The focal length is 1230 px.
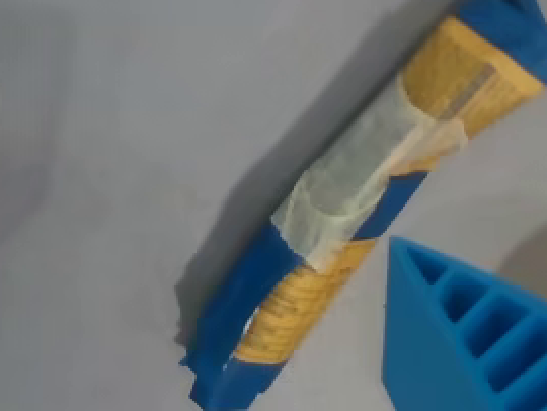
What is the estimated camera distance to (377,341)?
1.351 feet

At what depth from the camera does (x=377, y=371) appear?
41.6 cm

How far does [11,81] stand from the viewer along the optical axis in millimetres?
365

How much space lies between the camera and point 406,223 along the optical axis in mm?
396

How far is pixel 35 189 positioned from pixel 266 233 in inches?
2.89

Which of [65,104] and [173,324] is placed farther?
[173,324]

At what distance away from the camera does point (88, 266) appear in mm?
391

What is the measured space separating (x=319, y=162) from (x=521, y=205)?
0.071 meters

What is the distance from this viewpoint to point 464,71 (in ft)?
1.133

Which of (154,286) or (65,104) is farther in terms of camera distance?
(154,286)

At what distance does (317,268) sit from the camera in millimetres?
359

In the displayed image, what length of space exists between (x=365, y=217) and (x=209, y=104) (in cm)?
6.0

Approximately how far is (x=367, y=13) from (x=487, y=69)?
0.145ft

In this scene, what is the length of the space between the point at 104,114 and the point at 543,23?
0.419 feet

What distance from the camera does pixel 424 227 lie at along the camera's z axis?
1.305 ft

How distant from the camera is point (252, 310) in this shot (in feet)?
1.185

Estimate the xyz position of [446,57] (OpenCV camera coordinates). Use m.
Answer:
(0.047, -0.040, 0.350)

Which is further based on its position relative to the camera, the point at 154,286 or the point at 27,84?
the point at 154,286

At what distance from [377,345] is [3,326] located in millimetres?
124

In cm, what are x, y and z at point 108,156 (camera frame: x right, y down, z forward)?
(-5.1, -1.5, 37.7)

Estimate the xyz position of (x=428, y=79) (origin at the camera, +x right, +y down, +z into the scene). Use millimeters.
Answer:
(42, -34, 350)
